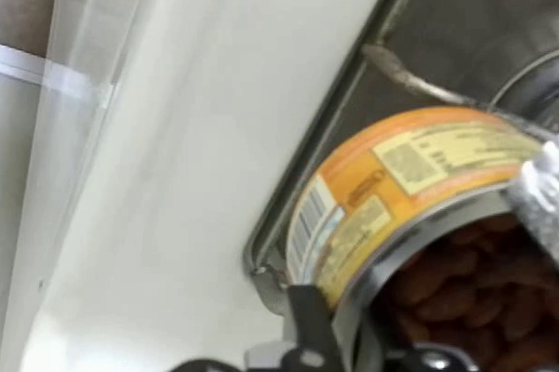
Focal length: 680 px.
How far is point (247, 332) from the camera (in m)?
0.315
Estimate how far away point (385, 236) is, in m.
0.151
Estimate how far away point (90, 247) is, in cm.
26.7
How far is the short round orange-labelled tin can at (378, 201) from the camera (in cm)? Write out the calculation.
Physical span ~ 6.7 cm
Edges: (286, 256), (509, 124)
Span in pixels = sqrt((509 - 286)**2 + (256 - 124)**2) = 259 px
Distance from the camera = focal length * physical span / span in pixels = 680 * 6.7 / 259 = 17.6 cm
